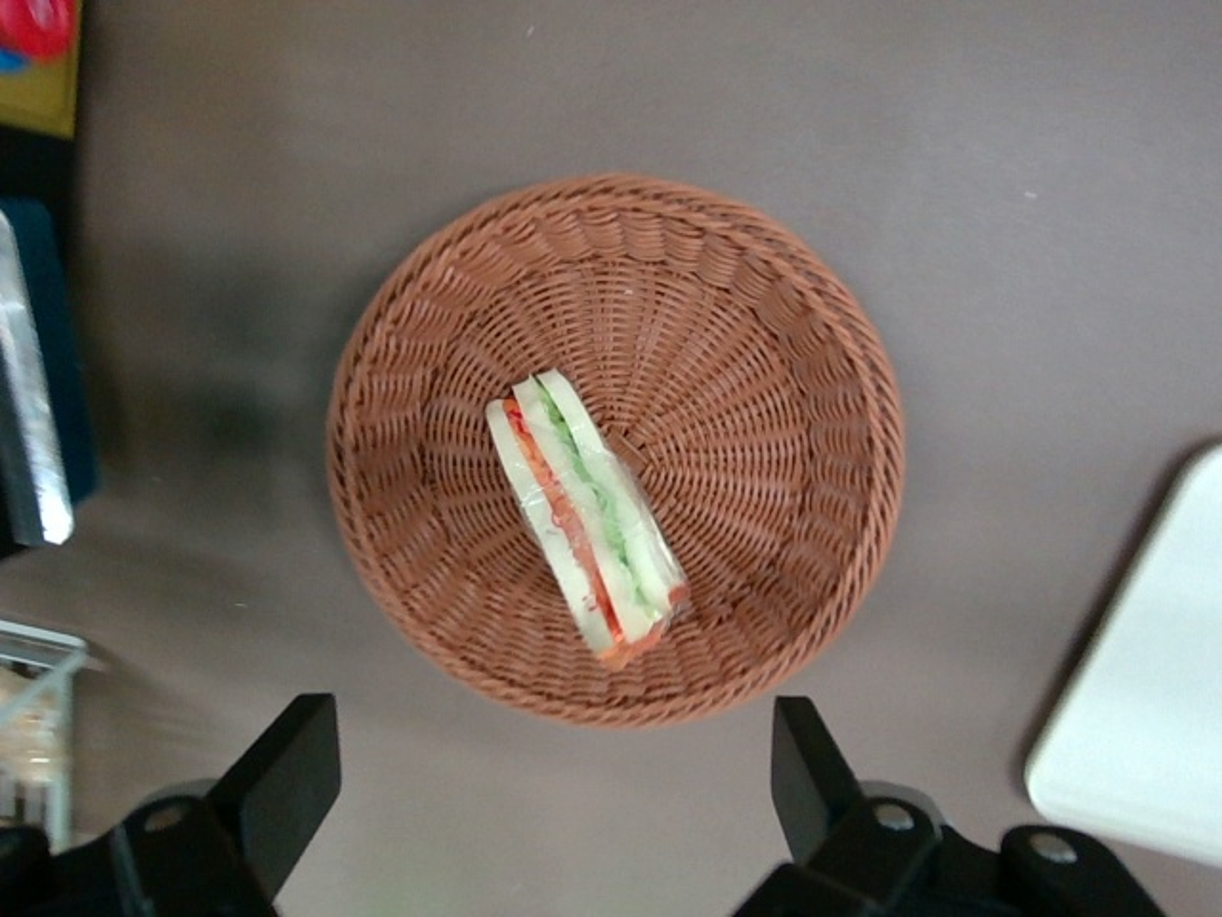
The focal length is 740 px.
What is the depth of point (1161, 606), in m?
0.44
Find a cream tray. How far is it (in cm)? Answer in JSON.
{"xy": [1146, 707], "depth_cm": 45.7}
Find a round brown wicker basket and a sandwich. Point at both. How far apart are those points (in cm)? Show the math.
Round brown wicker basket: at (802, 365), depth: about 38.6 cm
Sandwich: at (583, 507), depth: about 34.8 cm
Offset in the image plane: about 13.4 cm
Depth offset = 38.6 - 34.8 = 3.8 cm
Distance = sqrt(offset in the image plane^2 + depth offset^2) = sqrt(13.4^2 + 3.8^2) = 13.9 cm
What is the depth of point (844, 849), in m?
0.10
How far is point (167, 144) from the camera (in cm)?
38.9
